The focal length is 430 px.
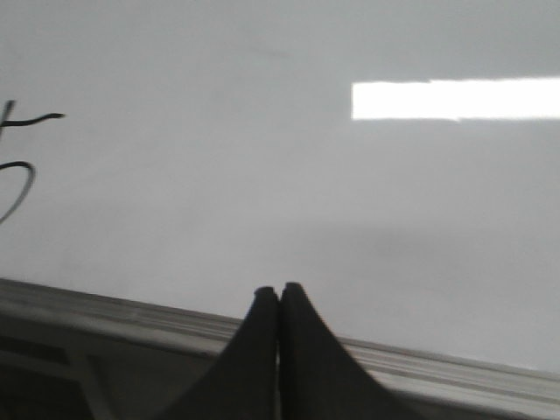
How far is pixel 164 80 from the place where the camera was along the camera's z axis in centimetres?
26.8

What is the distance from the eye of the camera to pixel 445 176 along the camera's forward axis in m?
0.21

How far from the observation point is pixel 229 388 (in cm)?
6.9

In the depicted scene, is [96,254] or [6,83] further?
[6,83]

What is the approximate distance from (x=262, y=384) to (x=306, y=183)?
0.16m

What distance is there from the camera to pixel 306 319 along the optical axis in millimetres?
93

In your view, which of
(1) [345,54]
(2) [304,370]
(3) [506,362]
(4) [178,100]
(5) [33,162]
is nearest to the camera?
(2) [304,370]

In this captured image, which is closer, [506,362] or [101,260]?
[506,362]

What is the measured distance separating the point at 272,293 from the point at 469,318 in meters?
0.12

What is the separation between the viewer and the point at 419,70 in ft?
0.73

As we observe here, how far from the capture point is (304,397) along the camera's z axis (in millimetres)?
66

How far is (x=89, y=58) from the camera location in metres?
0.29

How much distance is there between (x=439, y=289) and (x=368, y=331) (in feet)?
0.12

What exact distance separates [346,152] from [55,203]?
183 millimetres

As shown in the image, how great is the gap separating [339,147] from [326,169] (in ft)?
0.04

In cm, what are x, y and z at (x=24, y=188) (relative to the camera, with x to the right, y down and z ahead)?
(-16.8, -0.8, 27.9)

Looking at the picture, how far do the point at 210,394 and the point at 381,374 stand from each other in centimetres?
14.0

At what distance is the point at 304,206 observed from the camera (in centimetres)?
22.3

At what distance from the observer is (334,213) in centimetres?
21.8

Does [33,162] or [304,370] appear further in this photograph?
[33,162]

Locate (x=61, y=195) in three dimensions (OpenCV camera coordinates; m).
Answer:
(-0.139, -0.003, 0.270)

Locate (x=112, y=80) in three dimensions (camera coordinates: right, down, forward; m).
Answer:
(-0.111, -0.079, 0.281)

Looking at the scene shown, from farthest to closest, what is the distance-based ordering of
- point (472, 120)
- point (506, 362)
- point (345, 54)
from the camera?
point (345, 54) → point (472, 120) → point (506, 362)
